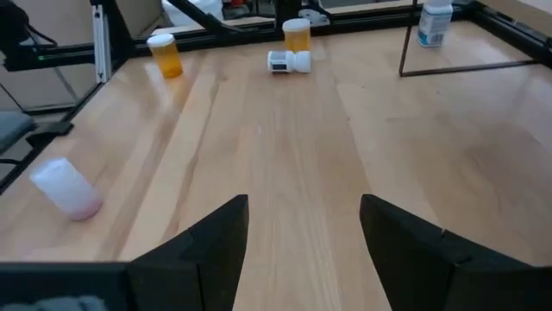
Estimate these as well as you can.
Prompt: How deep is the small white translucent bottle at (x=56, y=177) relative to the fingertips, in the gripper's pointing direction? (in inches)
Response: Something like 5.3 inches.

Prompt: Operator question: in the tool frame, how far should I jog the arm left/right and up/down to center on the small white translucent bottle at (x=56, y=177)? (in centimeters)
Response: Move the gripper 21.2 centimeters left and 5.0 centimeters down.

